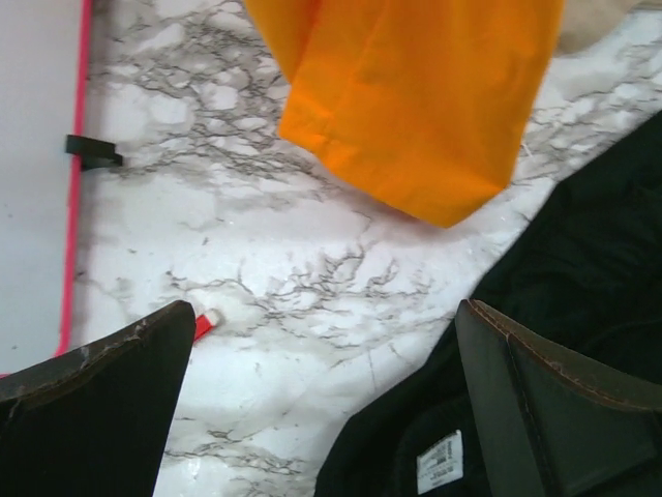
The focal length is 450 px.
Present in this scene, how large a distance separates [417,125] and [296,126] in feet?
0.26

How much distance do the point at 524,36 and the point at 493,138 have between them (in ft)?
0.19

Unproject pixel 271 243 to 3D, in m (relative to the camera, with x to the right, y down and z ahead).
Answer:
(-0.045, -0.003, 0.343)

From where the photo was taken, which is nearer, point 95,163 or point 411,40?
point 411,40

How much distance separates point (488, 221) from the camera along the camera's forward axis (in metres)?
0.34

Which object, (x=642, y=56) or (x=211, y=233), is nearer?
(x=211, y=233)

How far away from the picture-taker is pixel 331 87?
24.4cm

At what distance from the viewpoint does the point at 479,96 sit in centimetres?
19.6

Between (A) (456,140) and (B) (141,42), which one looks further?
(B) (141,42)

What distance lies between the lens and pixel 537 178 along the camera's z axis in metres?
0.35

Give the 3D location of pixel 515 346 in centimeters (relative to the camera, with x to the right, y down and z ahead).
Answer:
(4.2, 2.2, 10.0)

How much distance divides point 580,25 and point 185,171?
330 millimetres

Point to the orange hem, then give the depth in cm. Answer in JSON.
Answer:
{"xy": [414, 104], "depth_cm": 22.5}

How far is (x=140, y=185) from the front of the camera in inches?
13.82

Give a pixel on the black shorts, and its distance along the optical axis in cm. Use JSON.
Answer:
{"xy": [630, 280], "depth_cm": 27.8}

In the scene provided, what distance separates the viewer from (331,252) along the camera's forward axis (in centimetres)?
34.2

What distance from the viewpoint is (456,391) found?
287mm

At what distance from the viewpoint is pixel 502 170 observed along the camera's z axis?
0.24 meters

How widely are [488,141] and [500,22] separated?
0.07m
